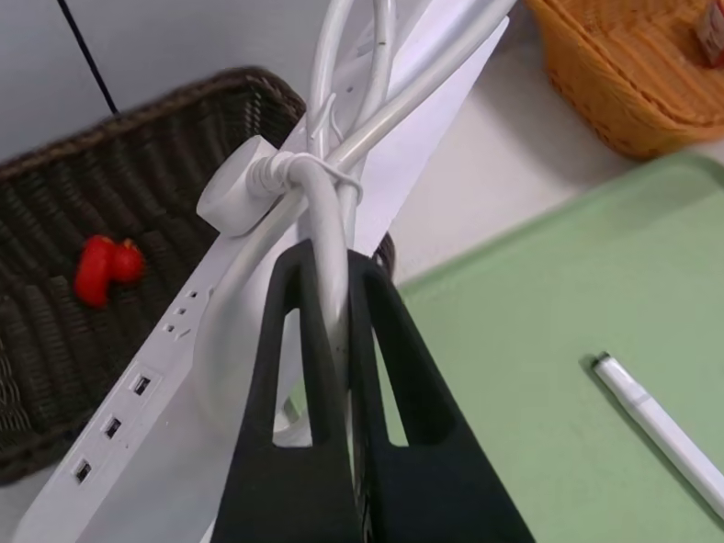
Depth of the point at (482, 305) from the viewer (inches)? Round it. 18 inches.
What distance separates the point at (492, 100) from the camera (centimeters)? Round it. The camera is 55 centimeters from the point at (492, 100).
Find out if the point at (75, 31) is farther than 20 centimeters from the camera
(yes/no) Yes.
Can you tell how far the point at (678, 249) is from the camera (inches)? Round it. Its depth is about 19 inches.
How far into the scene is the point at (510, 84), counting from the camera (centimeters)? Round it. The depth is 56 centimeters.
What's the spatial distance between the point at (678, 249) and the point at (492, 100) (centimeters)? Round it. Just about 19 centimeters.
